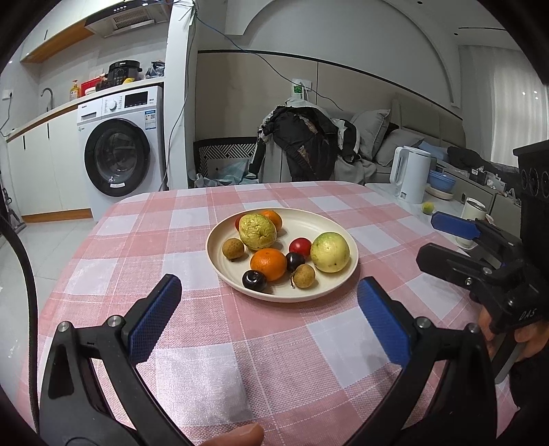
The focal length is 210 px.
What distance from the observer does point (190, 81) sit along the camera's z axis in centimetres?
109.5

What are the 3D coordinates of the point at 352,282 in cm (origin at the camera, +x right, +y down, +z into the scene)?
(10.2, 8.3, 23.5)

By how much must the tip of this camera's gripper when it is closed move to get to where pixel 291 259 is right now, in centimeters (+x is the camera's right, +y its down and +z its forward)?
(2.7, 1.7, 11.0)

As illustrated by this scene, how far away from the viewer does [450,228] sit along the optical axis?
158 mm

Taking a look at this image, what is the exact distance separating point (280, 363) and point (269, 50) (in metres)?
1.89

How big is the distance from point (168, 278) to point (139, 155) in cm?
116.9

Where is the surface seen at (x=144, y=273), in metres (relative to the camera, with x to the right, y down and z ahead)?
(-0.156, 0.074, 0.227)

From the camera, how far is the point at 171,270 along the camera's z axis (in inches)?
9.44

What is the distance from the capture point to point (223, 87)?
1416mm

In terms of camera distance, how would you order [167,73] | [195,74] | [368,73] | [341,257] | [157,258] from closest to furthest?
1. [341,257]
2. [157,258]
3. [167,73]
4. [195,74]
5. [368,73]

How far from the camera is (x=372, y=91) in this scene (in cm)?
161.6

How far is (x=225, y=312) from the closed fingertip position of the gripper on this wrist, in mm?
98

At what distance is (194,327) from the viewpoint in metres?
0.17

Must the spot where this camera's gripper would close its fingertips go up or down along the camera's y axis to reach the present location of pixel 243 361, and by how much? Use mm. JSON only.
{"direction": "down", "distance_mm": 88}

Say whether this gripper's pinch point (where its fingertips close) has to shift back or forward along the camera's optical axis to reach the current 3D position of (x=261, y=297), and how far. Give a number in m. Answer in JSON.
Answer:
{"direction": "forward", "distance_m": 0.055}

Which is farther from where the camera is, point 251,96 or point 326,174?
point 251,96

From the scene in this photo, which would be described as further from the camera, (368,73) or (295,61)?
(368,73)

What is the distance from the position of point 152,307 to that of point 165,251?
226 millimetres

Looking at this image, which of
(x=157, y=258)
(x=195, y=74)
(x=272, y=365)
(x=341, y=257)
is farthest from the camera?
(x=195, y=74)

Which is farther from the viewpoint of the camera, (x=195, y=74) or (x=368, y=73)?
(x=368, y=73)

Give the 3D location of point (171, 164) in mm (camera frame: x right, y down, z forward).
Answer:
(-572, -298, 1123)

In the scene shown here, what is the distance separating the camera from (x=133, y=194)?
42.30 inches

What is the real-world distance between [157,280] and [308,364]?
0.624ft

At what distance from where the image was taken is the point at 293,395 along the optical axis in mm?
117

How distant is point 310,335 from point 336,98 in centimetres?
192.1

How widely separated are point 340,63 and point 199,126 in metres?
1.37

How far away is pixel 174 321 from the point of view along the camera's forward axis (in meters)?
0.17
